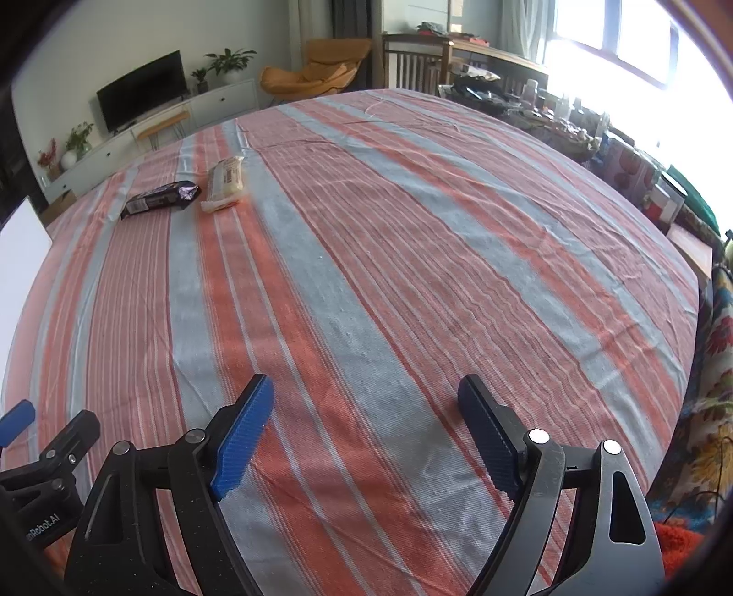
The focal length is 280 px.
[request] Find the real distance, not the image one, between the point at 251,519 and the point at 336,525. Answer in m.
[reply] approximately 0.03 m
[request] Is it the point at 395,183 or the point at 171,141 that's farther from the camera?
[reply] the point at 171,141
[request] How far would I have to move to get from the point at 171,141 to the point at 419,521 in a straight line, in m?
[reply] approximately 2.85 m
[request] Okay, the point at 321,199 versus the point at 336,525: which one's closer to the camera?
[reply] the point at 336,525
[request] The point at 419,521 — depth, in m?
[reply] approximately 0.08 m
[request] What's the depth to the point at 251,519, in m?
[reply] approximately 0.08 m
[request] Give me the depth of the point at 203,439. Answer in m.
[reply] approximately 0.07 m
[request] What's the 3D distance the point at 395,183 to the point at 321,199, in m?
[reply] approximately 0.06 m
